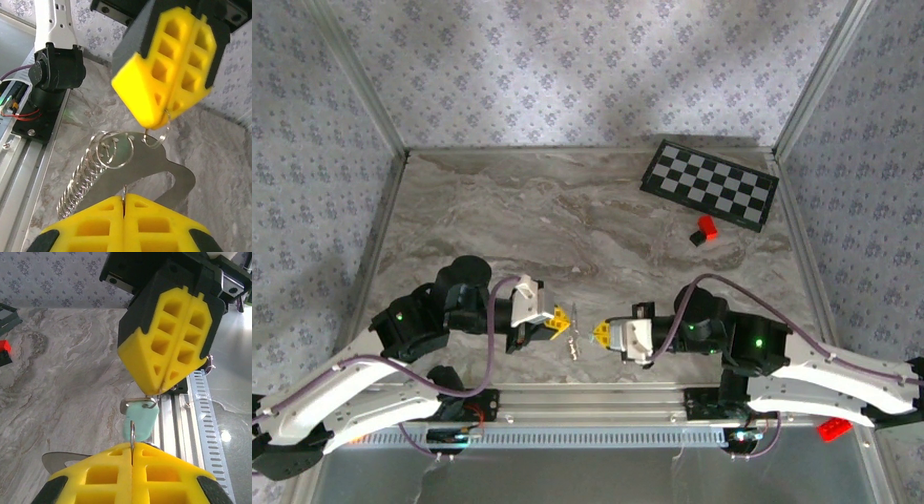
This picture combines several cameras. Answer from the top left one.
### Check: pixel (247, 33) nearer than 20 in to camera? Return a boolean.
False

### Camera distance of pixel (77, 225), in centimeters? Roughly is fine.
Roughly 7 cm.

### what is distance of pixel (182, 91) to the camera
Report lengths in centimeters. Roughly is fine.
Roughly 12 cm.

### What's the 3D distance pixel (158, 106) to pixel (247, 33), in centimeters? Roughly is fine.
Roughly 71 cm.

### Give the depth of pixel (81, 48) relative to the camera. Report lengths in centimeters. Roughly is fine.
Roughly 69 cm.

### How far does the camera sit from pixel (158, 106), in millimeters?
Roughly 111 mm.

